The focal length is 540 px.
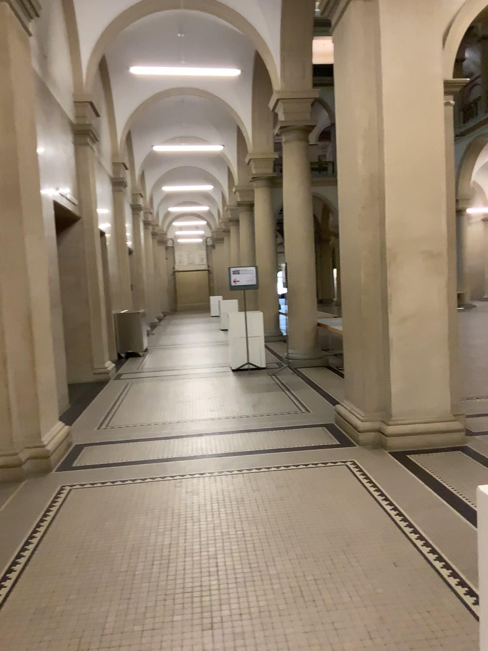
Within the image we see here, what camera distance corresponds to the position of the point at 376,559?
2.88 meters

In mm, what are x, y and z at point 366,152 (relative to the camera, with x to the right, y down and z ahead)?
(1082, -1529, 4828)

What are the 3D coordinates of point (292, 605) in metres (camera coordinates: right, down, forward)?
(0.22, 1.32, 2.53)

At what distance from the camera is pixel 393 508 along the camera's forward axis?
11.4 feet

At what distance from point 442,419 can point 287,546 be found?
7.71 ft

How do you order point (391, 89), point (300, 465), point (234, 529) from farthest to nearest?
1. point (391, 89)
2. point (300, 465)
3. point (234, 529)

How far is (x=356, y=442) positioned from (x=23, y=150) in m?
3.82

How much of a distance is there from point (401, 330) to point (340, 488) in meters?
1.58

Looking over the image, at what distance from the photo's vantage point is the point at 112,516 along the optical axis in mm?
3590

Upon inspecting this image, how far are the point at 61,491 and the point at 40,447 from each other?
764 mm

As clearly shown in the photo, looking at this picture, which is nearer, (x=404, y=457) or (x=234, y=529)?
(x=234, y=529)

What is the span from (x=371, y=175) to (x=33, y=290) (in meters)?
3.13

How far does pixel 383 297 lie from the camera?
15.7 ft

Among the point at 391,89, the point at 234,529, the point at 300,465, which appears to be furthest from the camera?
the point at 391,89

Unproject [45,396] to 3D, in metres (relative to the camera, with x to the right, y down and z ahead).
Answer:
(-1.78, 0.65, 4.83)

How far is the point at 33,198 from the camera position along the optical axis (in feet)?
15.0

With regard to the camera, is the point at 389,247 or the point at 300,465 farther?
the point at 389,247

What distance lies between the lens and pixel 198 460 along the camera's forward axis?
15.1ft

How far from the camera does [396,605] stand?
2480mm

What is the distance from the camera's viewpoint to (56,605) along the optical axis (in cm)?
262

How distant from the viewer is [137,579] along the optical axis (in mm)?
2799

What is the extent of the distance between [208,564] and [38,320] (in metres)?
2.72
